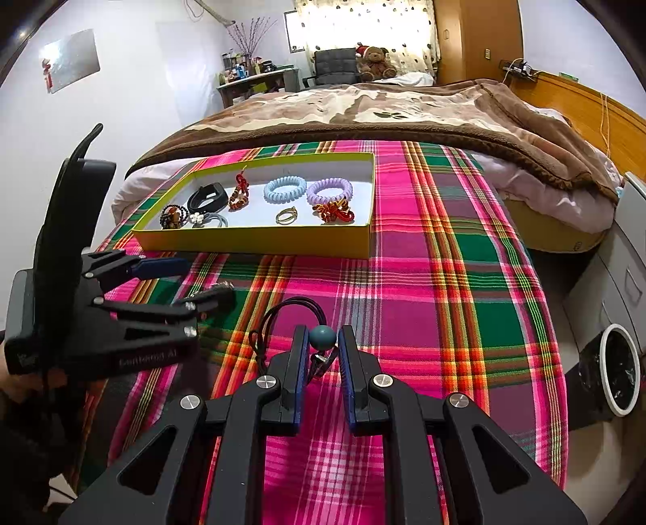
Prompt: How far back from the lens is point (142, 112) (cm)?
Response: 111.5 cm.

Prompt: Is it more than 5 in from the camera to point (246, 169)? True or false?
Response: True.

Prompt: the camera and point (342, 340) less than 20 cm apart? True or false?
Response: True.

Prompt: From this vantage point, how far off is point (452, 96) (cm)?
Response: 104.0 cm.

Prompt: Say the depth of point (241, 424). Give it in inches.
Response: 2.3 in.

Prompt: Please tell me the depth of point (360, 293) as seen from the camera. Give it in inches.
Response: 6.9 in.

